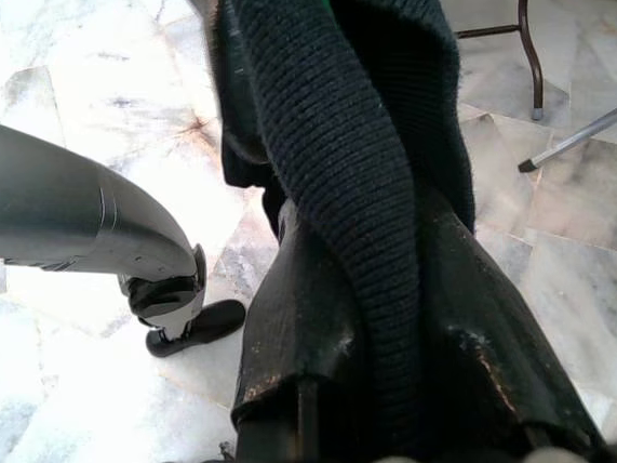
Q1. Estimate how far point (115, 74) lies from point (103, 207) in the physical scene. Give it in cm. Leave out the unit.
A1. 97.2

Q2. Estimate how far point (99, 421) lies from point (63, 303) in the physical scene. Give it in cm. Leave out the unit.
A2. 24.8

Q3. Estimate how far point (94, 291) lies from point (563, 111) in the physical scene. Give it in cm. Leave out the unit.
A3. 117.5

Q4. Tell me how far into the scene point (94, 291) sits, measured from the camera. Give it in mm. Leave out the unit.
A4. 885

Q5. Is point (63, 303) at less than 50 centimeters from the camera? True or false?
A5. False.

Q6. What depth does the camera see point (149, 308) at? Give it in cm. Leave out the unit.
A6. 49.4

